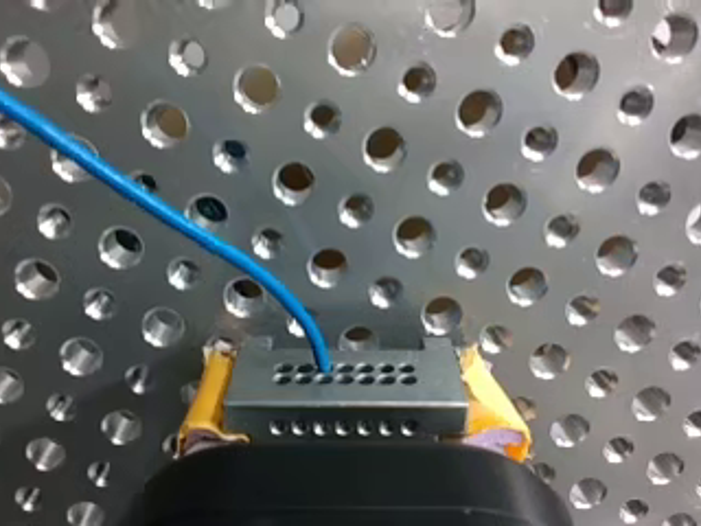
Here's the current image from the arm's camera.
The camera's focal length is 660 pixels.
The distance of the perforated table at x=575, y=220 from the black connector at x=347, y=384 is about 6.5 centimetres.
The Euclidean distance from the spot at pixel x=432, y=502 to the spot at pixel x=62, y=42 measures 10.8 centimetres.
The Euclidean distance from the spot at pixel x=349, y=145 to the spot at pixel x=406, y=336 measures 4.6 centimetres.
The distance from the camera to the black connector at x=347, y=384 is 11.5 centimetres.
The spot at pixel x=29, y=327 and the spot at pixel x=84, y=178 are 3.9 centimetres apart.
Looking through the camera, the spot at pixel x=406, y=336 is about 15.2 centimetres away.
